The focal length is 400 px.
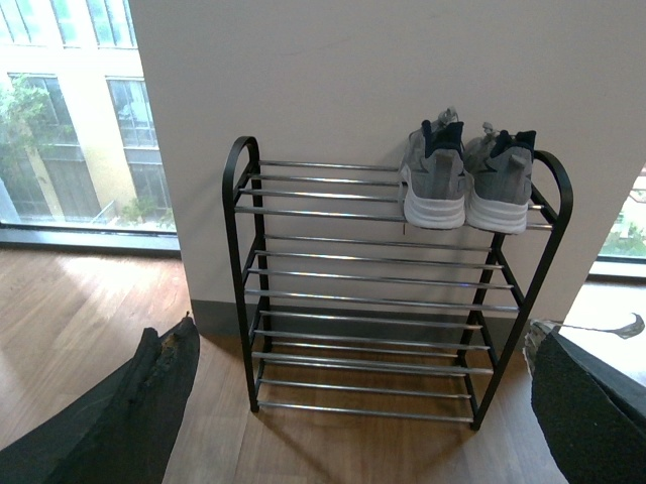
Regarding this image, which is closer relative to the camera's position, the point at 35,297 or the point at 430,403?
the point at 430,403

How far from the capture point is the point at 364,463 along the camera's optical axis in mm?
748

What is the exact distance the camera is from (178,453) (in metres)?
0.754

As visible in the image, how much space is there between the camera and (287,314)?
0.910m

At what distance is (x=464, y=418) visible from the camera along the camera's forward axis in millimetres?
802

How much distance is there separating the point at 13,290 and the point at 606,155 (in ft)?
4.909

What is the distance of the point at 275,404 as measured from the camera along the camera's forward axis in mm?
818

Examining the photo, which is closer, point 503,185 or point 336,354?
point 503,185

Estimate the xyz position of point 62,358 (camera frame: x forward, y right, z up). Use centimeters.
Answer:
(96.2, -62.9, -26.7)

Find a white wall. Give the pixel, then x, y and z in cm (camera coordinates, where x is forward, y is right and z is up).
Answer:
[384,70], at (61.0, 9.3, 27.1)

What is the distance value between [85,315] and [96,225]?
15.79 inches

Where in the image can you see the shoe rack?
(384,273)

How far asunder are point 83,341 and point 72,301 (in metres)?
0.184

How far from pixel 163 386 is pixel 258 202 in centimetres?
65.5

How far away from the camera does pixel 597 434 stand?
77mm

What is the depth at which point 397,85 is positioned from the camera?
621 mm

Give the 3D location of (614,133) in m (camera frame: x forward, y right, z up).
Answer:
(0.638, 0.467, 0.183)

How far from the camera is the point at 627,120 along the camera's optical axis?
2.053ft

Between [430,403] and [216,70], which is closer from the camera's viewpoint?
[216,70]
